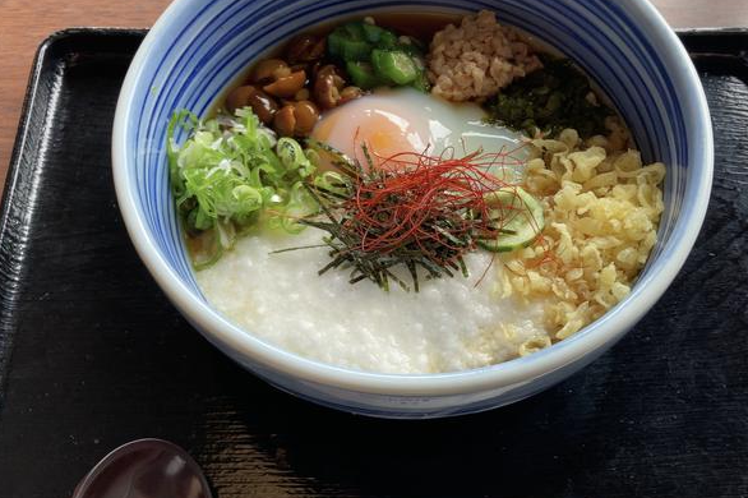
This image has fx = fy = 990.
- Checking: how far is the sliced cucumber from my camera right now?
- Close to 34.8 cm.
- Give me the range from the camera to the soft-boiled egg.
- Estimated at 37.3 cm.
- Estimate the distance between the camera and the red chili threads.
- Maybe 34.6 cm.
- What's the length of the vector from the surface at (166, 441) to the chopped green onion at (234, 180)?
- Approximately 9.0 cm.
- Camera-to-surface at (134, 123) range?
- Around 30.5 cm.
